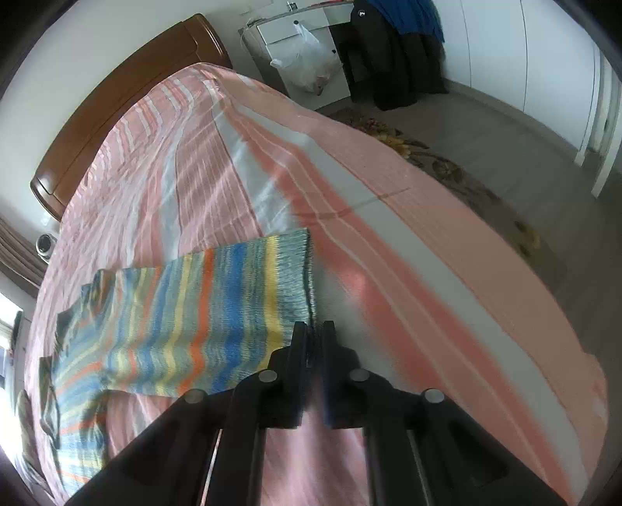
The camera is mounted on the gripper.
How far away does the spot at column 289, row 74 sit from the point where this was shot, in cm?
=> 105.9
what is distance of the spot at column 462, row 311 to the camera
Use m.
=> 0.107
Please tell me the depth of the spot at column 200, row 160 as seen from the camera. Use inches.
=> 11.6
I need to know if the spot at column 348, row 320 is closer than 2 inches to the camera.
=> no
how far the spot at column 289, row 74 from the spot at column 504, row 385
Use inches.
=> 60.3
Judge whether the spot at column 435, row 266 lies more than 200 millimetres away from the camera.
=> no
